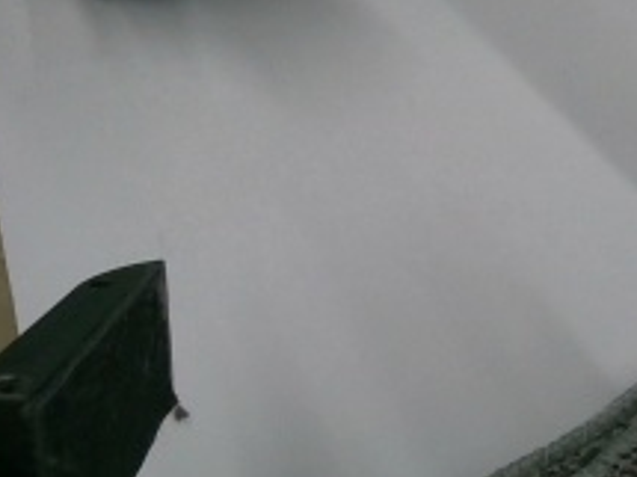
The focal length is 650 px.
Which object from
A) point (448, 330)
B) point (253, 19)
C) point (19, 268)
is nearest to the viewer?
point (448, 330)

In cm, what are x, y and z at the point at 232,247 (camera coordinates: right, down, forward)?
(-2.8, 0.3, 21.3)

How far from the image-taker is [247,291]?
0.658ft

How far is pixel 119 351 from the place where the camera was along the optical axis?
0.081 metres

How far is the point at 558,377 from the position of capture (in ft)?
0.565

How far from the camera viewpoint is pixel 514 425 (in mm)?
165

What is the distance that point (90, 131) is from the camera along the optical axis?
0.256m

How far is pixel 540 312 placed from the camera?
18.6cm

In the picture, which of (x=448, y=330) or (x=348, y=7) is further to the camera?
(x=348, y=7)

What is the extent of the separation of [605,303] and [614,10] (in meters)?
0.164

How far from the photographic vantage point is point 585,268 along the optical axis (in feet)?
0.640

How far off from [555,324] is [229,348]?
0.095 meters

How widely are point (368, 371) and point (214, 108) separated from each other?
13.3 cm

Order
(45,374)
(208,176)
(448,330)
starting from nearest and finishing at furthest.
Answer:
1. (45,374)
2. (448,330)
3. (208,176)

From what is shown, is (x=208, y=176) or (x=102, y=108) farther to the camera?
(x=102, y=108)

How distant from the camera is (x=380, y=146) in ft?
0.783

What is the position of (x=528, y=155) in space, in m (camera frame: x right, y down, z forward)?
(0.076, -0.030, 0.229)

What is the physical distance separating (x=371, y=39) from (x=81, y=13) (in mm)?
142

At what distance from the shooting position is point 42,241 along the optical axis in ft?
0.725

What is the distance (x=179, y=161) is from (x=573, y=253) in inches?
5.60

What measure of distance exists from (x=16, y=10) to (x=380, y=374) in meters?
0.264

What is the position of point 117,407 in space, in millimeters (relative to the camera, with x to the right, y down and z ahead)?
(-25, 21, 81)

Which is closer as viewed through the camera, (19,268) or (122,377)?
(122,377)
